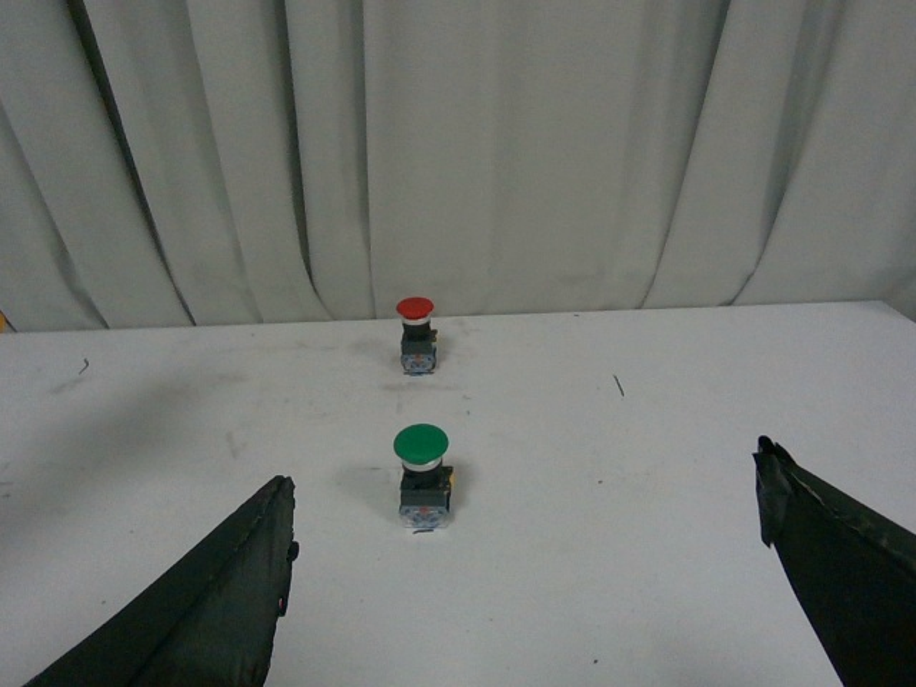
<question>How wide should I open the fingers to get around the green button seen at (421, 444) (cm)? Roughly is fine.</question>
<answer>Around 4 centimeters across.</answer>
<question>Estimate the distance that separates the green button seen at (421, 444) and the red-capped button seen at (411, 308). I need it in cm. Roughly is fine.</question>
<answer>My estimate is 22 centimeters.</answer>
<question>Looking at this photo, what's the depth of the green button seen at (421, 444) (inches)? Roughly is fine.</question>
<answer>15 inches from the camera.</answer>
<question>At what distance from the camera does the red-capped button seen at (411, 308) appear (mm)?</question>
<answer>It's about 578 millimeters away.</answer>
